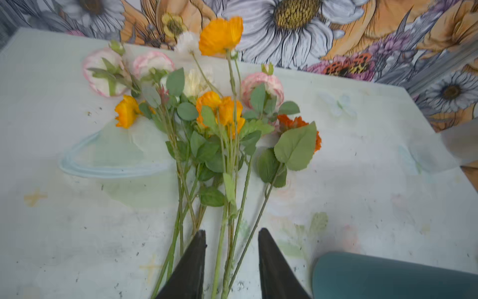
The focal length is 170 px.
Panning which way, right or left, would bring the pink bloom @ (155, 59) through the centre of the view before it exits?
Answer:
left
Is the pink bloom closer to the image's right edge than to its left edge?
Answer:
no
